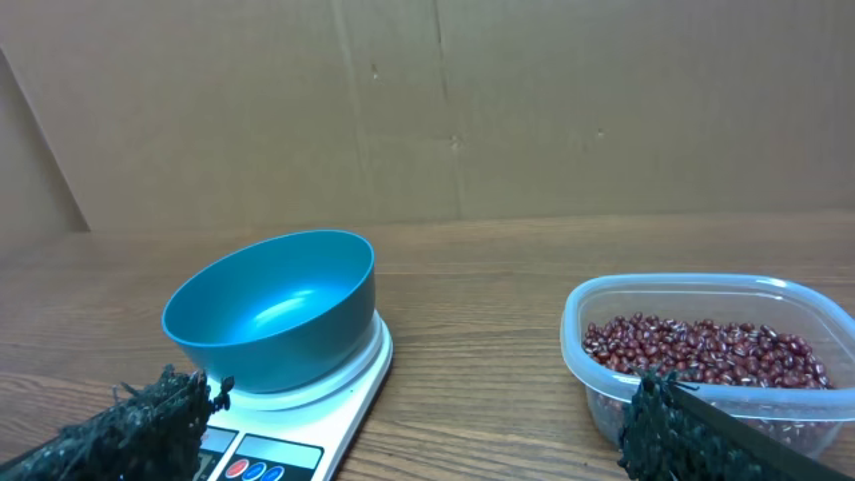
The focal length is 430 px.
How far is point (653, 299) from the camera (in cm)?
31.7
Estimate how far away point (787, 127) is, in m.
0.498
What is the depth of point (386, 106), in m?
0.619
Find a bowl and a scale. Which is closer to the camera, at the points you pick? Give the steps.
Bowl: at (269, 314), depth ~ 41.1 cm
Scale: at (281, 438), depth ~ 30.4 cm
Comparison: 30.4 < 41.1
Closer: scale
